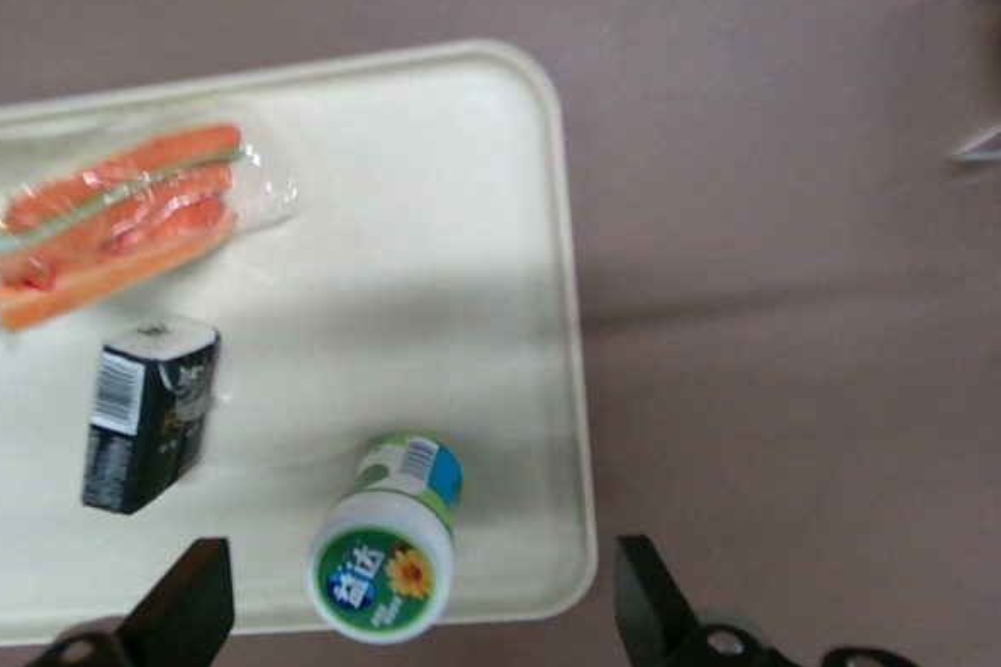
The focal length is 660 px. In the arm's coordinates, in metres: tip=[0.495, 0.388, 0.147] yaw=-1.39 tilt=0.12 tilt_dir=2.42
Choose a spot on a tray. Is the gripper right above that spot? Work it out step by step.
Tray: pixel (408, 304)
Where the gripper would land: (483, 365)
Gap right in the image ≈ -0.033 m
Gap up in the image ≈ 0.028 m
Image right, in the arm's axes = (cos(yaw), sin(yaw)) = (cos(-1.39), sin(-1.39)) = (0.180, -0.984)
Image up, in the arm's axes = (-sin(yaw), cos(yaw)) = (0.984, 0.180)
Move = gap right × image right + gap up × image up = -0.033 × (0.180, -0.984) + 0.028 × (0.984, 0.180) = (0.022, 0.038) m
Goal = tip + move = (0.495, 0.388) + (0.022, 0.038) = (0.517, 0.426) m
Length of the move = √(0.022² + 0.038²) = 0.044 m
Lined up (within 0.02 m)? 0.044 ≥ 0.02, so no
